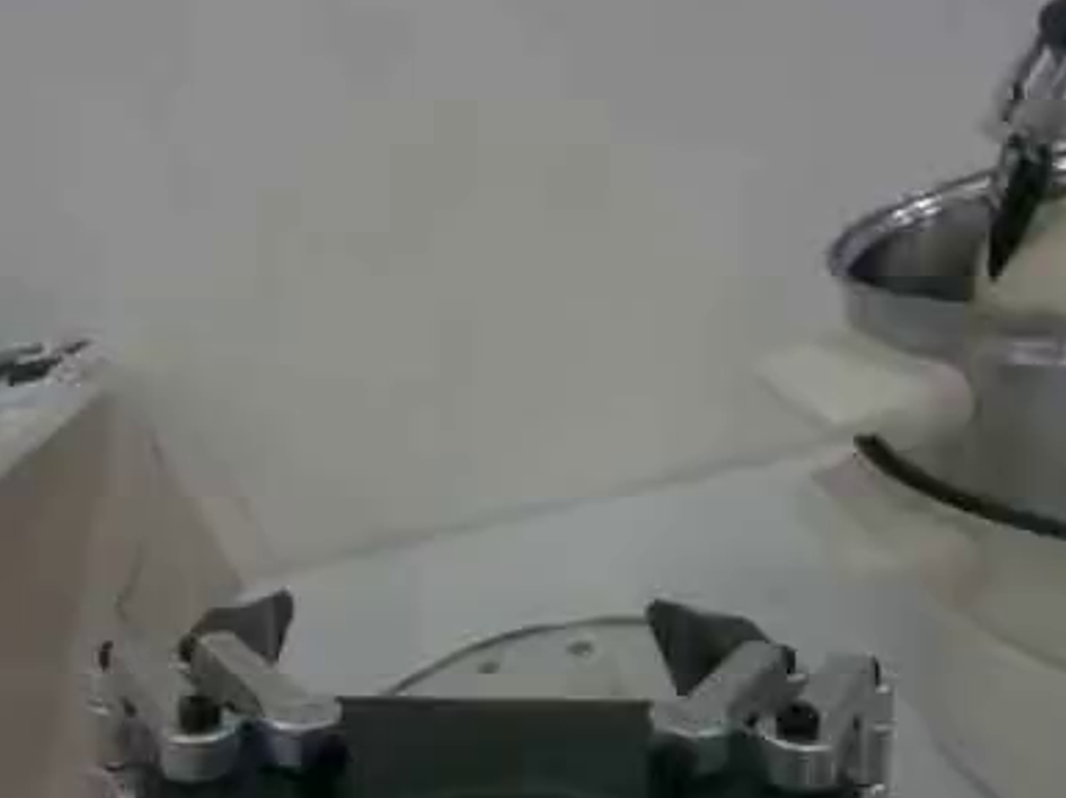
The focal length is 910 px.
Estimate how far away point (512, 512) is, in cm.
75.3
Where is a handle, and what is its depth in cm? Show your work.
Location: (871, 390)
Edge pixels: (762, 380), (971, 398)
Size in pixels = √((971 − 762)² + (398 − 380)²) = 210 px
Actual size ≈ 7.1 cm
Distance = focal length × actual size ÷ size in pixels = 910 × 7.1 ÷ 210 = 30.8 cm
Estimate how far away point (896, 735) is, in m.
0.417
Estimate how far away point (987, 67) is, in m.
0.609
